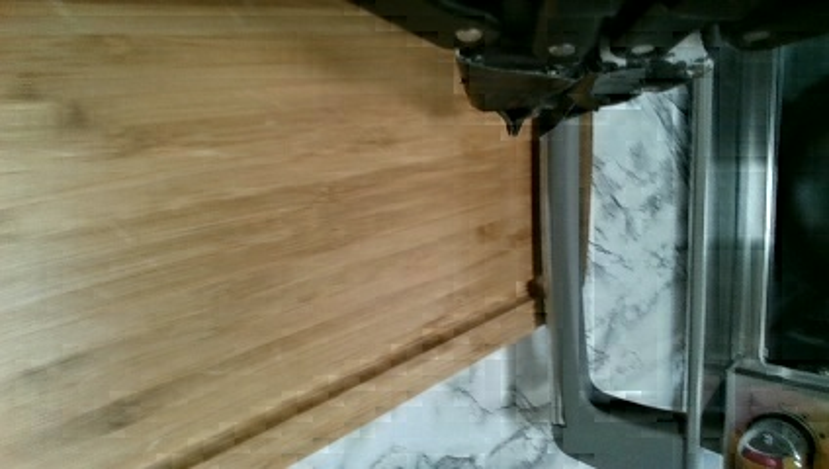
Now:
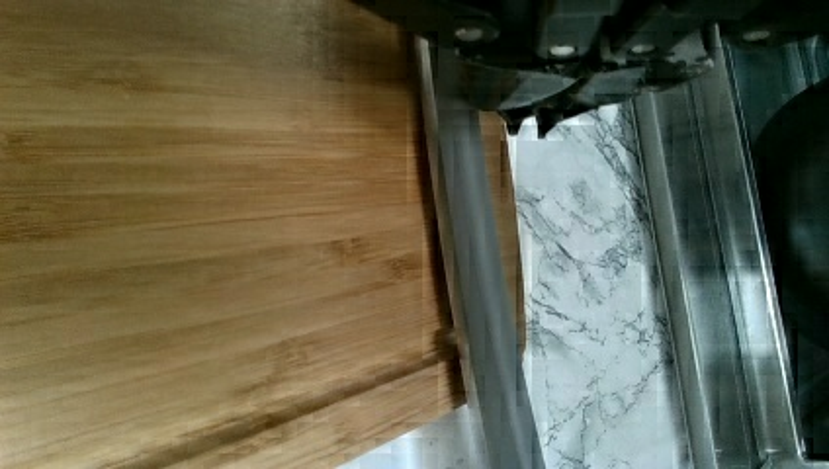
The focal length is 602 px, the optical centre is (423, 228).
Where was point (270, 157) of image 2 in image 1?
[449, 175]
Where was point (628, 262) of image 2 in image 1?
[662, 205]
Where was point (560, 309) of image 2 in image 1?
[606, 247]
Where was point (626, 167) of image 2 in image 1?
[676, 125]
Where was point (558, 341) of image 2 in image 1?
[601, 270]
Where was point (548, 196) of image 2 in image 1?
[612, 159]
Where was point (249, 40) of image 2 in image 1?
[441, 93]
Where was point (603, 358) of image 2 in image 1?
[630, 280]
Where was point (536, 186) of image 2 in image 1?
[604, 153]
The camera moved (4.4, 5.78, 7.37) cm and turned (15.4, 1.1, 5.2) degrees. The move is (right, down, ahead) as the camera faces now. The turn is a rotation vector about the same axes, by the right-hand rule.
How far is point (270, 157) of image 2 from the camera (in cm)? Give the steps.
Same point in image 1: (449, 175)
Lens distortion: small
Corrected for the turn = (449, 175) rotated by (-15.4, -1.1, -5.2) degrees = (440, 336)
Disparity in y = 336 - 157 = 179 px
Pixels from centre = 336 - 228 = 108 px
Depth = (focal length × move down - pixels from centre × move ahead) / disparity = (602 × 5.78 - 108 × 7.37) / 179 = (3479.56 - 795.96) / 179 = 2683.6 / 179 = 15.0 cm
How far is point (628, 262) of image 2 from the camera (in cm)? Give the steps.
Same point in image 1: (662, 205)
Lens distortion: small
Corrected for the turn = (662, 205) rotated by (-15.4, -1.1, -5.2) degrees = (658, 347)
Disparity in y = 347 - 262 = 85 px
Pixels from centre = 347 - 228 = 119 px
Depth = (focal length × move down - pixels from centre × move ahead) / disparity = (602 × 5.78 - 119 × 7.37) / 85 = (3479.56 - 877.03) / 85 = 2602.53 / 85 = 30.6 cm
